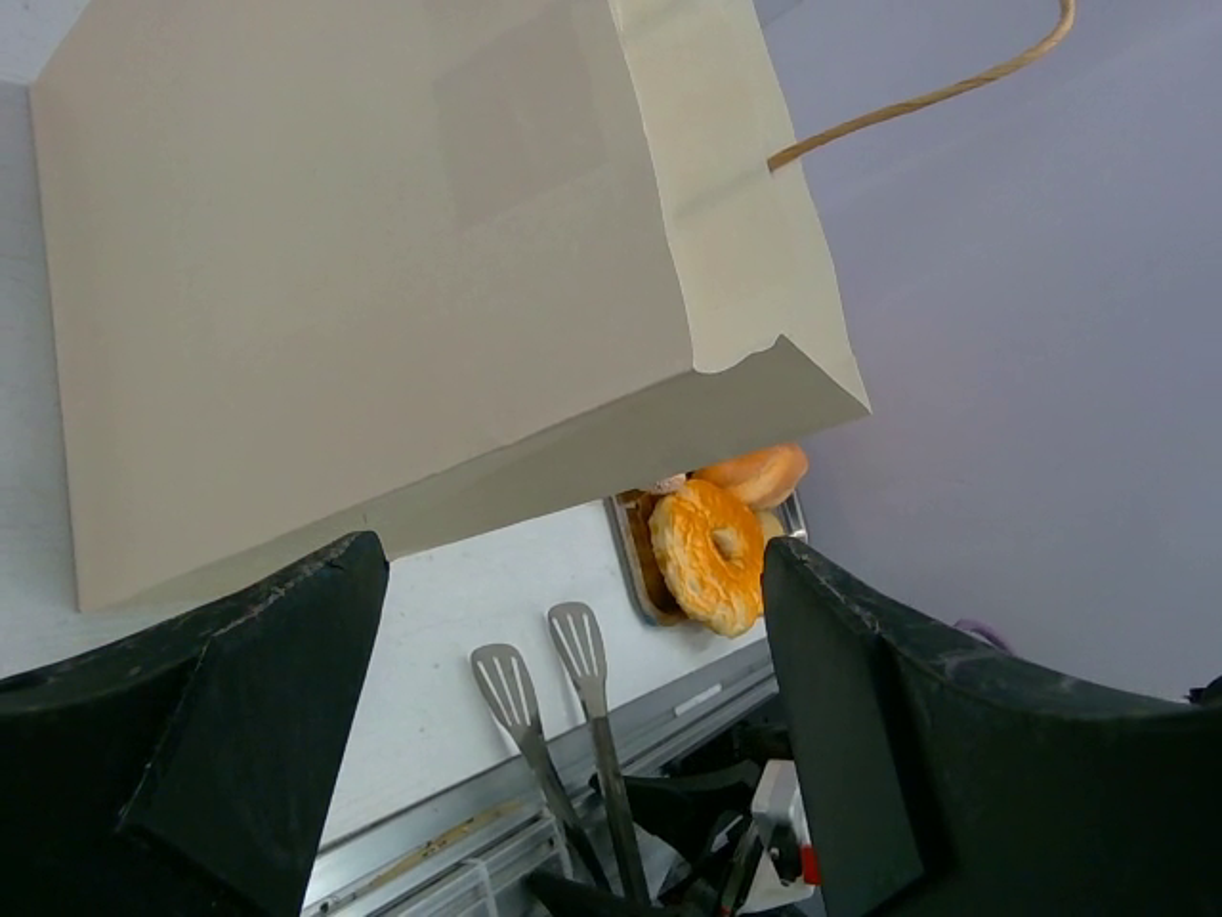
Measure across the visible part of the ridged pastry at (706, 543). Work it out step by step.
Actual span ≈ 12.7 cm
Opposite edges: (706, 482), (706, 625)
Apparent span = 625 − 482 = 143 px
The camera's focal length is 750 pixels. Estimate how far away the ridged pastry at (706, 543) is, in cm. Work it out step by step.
Depth = focal length × actual span ÷ apparent span = 750 × 12.7 ÷ 143 = 66.6 cm
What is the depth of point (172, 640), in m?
0.090
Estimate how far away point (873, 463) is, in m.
0.863
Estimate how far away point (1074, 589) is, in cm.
75.0
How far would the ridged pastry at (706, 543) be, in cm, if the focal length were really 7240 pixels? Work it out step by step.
Depth = focal length × actual span ÷ apparent span = 7240 × 12.7 ÷ 143 = 643.0 cm
